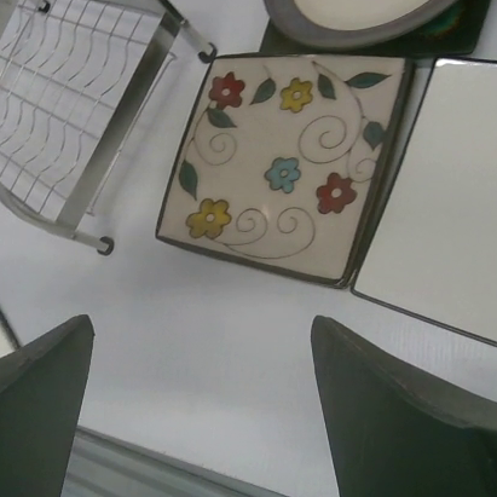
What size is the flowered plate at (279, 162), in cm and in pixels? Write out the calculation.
Actual size ≈ 20.7 cm
Opposite edges: (251, 264), (310, 56)
Size in pixels = √((310 - 251)² + (264 - 56)²) = 216 px
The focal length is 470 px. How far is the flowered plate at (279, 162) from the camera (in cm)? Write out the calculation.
Depth = focal length · actual size / size in pixels = 470 · 20.7 / 216 = 45.0 cm
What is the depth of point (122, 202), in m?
0.58
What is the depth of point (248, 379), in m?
0.45
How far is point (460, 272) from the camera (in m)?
0.36
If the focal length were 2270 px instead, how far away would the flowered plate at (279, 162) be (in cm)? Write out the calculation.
Depth = focal length · actual size / size in pixels = 2270 · 20.7 / 216 = 217.5 cm
